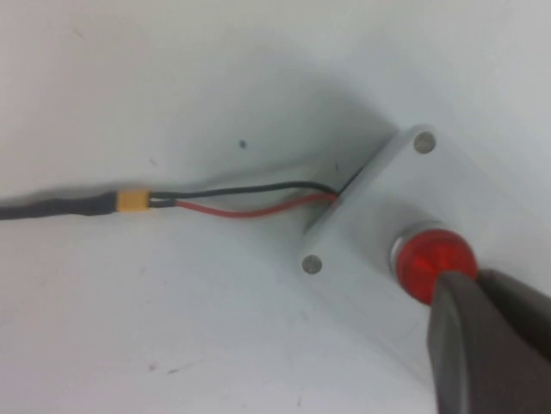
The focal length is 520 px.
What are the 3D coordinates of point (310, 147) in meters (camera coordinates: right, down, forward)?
(0.021, -0.033, 0.261)

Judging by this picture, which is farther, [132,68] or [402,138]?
[132,68]

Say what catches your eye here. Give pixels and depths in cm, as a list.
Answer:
- button (428, 255): 17.4 cm

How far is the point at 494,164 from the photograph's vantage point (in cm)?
25.2

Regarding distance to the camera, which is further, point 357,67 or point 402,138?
point 357,67

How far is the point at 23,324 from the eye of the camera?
0.948ft

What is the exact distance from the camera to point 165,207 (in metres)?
0.271

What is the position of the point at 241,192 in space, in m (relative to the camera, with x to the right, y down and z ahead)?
(-0.014, -0.010, 0.267)

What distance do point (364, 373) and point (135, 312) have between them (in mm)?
125

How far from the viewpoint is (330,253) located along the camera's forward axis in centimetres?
19.7

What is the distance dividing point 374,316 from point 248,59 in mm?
140

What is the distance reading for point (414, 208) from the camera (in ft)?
0.619

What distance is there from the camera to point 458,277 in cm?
10.6

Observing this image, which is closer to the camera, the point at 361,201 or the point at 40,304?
the point at 361,201

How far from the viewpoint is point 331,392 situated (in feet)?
0.895

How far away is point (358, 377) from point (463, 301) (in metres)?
0.197

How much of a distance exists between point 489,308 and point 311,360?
0.198m

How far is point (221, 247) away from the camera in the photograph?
0.893ft
